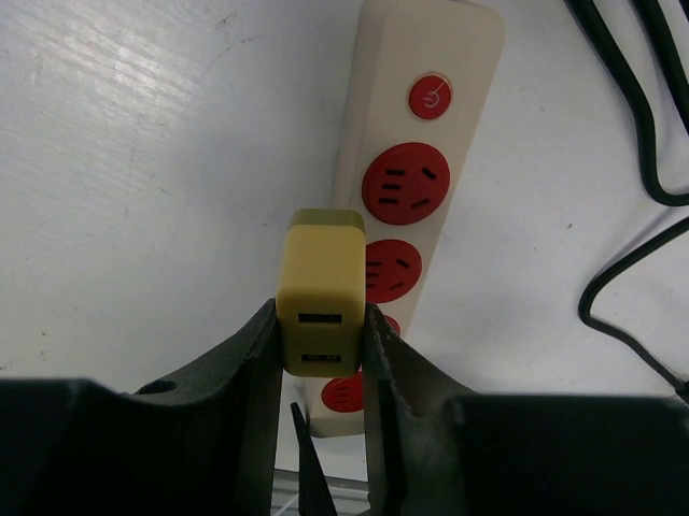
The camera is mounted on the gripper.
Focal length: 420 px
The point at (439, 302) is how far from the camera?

25.9 cm

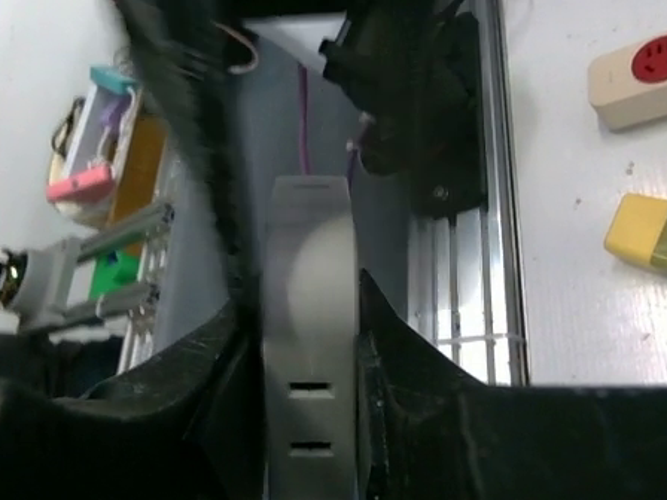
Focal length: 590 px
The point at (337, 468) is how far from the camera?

11.7 cm

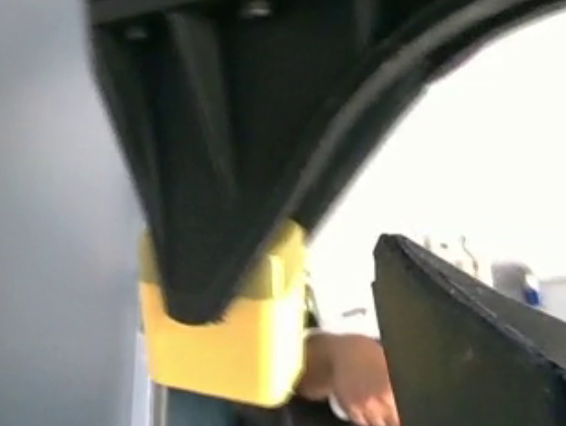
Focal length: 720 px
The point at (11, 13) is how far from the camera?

64.6 cm

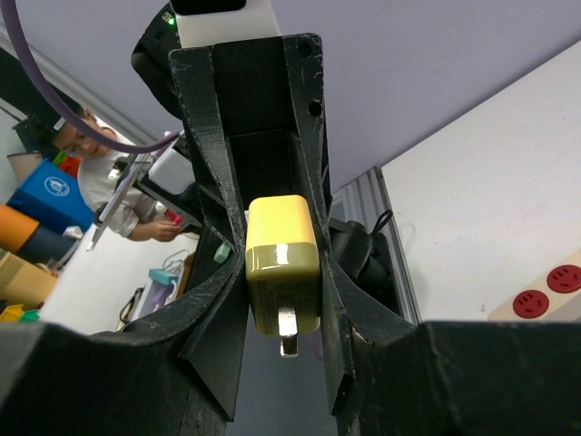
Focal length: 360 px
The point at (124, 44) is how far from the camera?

60.5 cm

